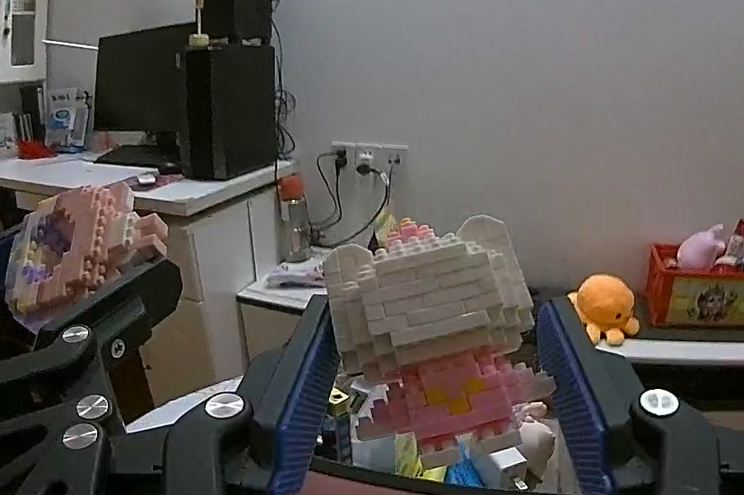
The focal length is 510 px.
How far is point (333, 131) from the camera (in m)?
1.540
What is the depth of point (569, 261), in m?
1.443
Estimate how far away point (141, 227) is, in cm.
13.4
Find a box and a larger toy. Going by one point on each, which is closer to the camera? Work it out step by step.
Box: pixel (682, 299), depth ≈ 117.3 cm
Larger toy: pixel (426, 314), depth ≈ 9.8 cm
Depths: 9.8 < 117.3
Answer: larger toy
